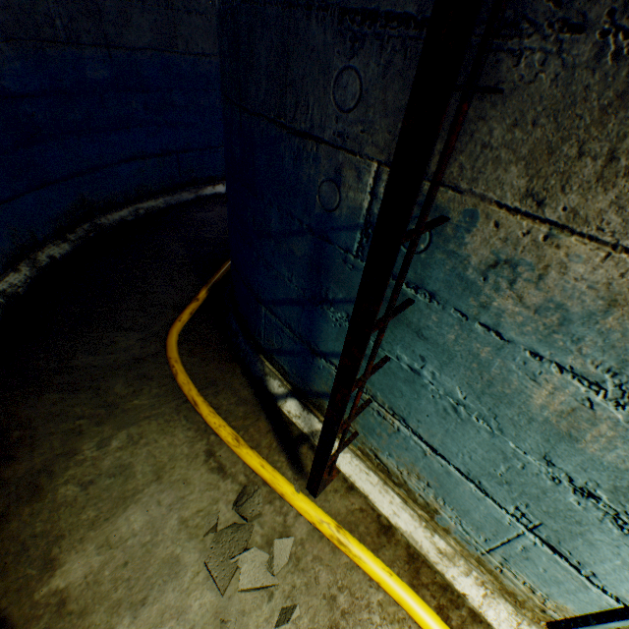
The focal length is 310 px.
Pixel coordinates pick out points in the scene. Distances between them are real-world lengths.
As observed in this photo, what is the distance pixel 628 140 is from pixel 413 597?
177cm

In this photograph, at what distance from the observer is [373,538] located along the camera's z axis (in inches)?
62.8

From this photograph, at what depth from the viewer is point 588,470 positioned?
909 mm

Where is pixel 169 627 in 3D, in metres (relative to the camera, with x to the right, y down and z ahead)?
(-0.59, 1.27, 1.27)

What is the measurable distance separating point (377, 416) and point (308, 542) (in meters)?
0.72

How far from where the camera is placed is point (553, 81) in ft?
2.11

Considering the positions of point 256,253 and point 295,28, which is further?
point 256,253

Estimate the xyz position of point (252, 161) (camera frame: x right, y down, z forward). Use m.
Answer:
(-0.29, -0.72, 1.48)

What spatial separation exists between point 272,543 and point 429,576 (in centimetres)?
77

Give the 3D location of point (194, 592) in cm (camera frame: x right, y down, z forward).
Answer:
(-52, 120, 136)

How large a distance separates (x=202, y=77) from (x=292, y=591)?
4.80 m

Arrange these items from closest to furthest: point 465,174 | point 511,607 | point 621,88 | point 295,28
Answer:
point 621,88, point 465,174, point 295,28, point 511,607

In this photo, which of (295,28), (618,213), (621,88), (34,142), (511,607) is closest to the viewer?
(621,88)

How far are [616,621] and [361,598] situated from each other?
2.99 feet

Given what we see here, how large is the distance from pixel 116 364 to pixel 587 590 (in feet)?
8.65

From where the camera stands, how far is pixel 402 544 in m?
1.59

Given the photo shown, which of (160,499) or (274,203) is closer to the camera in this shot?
(274,203)

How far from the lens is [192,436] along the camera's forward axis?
1871 millimetres

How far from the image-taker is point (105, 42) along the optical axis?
2.88 m

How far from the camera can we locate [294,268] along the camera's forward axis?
4.97 feet

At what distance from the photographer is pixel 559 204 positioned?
28.2 inches

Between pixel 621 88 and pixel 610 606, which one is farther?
pixel 610 606

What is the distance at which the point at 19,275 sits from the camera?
2.61m
